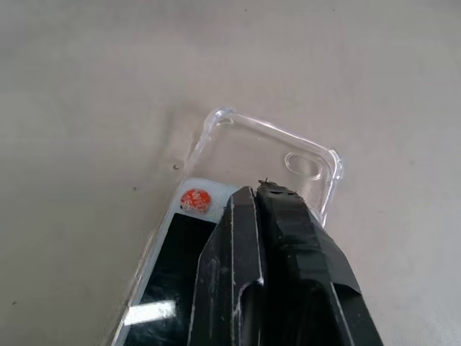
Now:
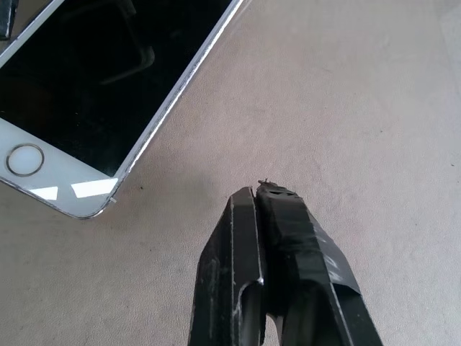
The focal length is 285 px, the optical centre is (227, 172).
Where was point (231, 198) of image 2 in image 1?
on the gripper
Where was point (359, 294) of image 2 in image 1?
on the gripper
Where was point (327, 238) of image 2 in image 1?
on the gripper
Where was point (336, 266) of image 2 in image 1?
on the gripper
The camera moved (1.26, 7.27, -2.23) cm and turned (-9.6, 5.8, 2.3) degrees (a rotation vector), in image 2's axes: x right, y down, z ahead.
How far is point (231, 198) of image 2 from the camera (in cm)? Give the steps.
In image 1: it moves with the camera, so can't triangulate
Estimated depth ≈ 8.1 cm
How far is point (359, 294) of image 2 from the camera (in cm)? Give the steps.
In image 1: it moves with the camera, so can't triangulate
Estimated depth ≈ 5.8 cm
